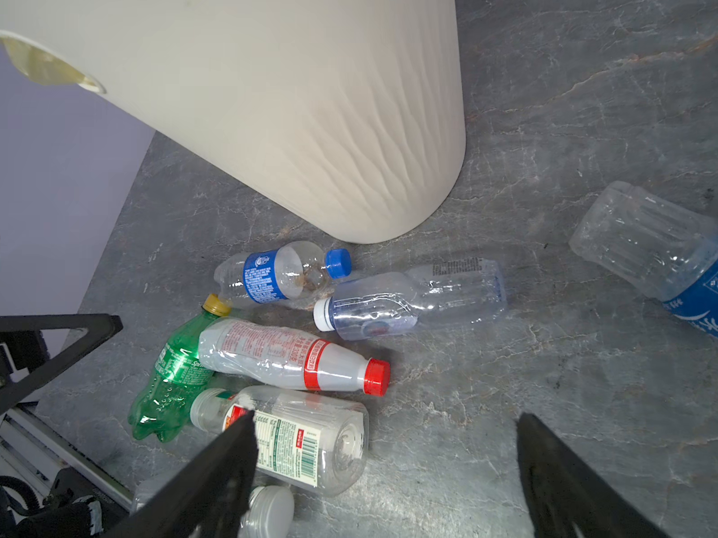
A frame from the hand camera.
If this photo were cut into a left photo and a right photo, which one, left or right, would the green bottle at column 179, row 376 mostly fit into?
Left

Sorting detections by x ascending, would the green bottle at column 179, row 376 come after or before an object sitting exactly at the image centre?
Before

